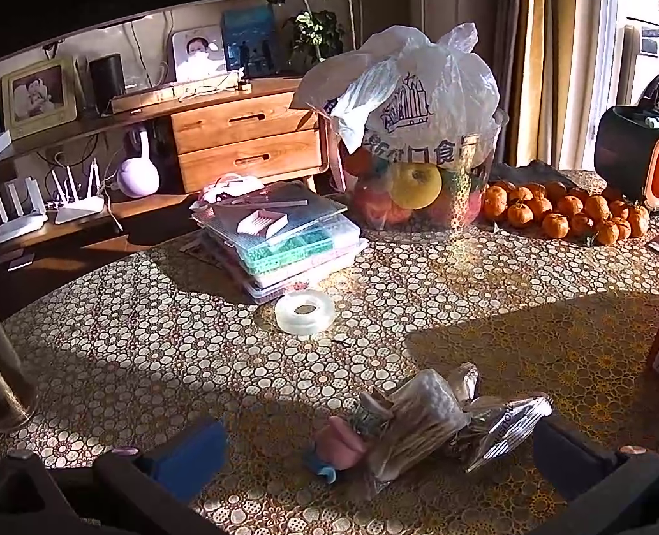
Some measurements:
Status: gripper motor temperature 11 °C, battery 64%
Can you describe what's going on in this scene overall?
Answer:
A table with a flower-patterned covering sits in bright sunlight, holding a clear container of fruit, a group of small orange fruits, a stack of flat cases and some crumpled clear wrapping. Behind it is a wooden cabinet with drawers, along with framed pictures and a plant. Dark gripper jaws with blue parts reach in from the bottom corners.
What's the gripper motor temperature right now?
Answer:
11 °C
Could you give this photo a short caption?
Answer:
Sunlight falls across a patterned tablecloth set with fruit, stacked plastic cases and a roll of tape.
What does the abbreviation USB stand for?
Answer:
Universal Serial Bus
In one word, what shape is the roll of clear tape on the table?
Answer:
Ring
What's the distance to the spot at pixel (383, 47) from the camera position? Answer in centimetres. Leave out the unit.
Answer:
52.2
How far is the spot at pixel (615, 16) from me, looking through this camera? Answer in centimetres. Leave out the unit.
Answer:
129.9
